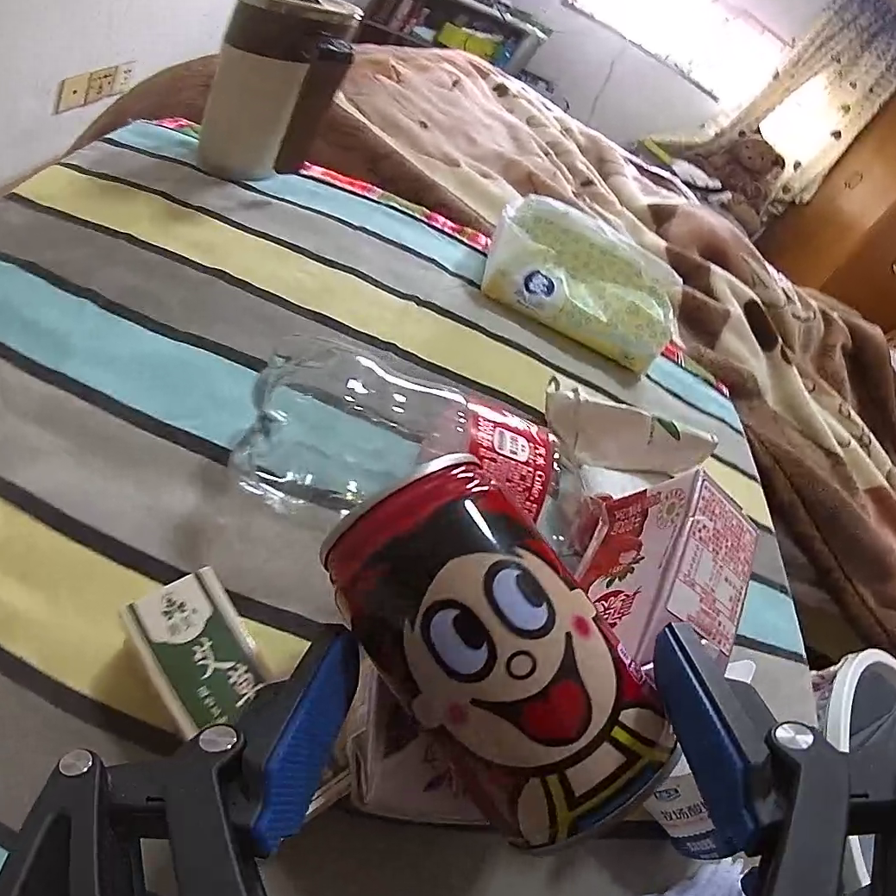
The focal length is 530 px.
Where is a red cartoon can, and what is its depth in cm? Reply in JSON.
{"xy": [470, 617], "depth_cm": 9.5}
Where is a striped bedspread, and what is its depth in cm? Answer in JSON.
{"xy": [134, 347], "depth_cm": 17.7}
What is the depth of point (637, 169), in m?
1.275
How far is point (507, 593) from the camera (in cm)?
9.7
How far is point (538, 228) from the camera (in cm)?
32.6
